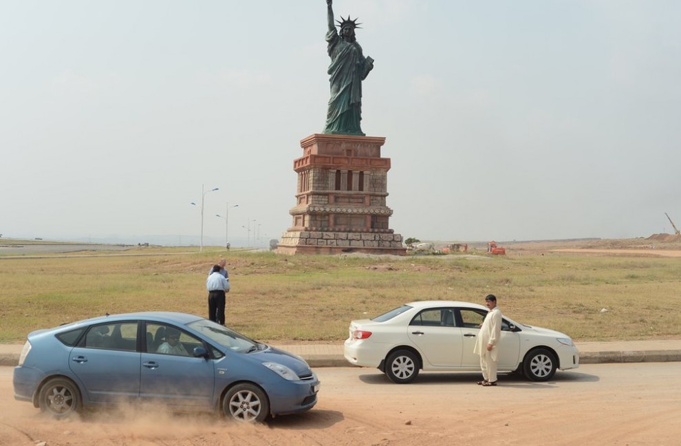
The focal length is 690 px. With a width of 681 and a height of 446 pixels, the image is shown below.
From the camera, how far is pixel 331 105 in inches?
2087

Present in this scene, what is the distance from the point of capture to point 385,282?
28.5 meters

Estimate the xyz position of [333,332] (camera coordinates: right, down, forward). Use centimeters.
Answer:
(-15, 254, 1594)

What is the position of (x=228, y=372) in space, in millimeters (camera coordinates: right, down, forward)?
(-1357, 1797, 8320)

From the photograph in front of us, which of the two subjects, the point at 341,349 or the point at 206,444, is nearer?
the point at 206,444

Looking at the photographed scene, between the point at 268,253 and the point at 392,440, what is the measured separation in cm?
3812

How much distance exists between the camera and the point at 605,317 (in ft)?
63.5

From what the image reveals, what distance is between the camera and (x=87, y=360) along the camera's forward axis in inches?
336

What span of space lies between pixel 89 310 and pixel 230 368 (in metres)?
12.3

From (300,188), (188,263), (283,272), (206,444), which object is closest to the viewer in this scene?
(206,444)

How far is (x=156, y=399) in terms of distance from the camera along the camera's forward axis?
8.38m

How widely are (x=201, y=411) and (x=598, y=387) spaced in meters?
6.61

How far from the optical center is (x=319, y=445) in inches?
297

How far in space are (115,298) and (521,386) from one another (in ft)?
48.0

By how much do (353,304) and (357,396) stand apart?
36.0ft

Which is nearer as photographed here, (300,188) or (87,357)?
(87,357)

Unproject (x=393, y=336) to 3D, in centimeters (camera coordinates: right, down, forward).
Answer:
(88, 189, 1152)

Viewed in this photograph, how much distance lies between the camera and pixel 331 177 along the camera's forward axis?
162 ft

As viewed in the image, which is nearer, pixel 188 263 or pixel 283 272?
pixel 283 272

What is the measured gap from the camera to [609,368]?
43.6 feet

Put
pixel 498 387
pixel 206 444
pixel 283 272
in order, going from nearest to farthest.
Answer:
1. pixel 206 444
2. pixel 498 387
3. pixel 283 272

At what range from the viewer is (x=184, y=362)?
8445 millimetres

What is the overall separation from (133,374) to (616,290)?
22908 millimetres
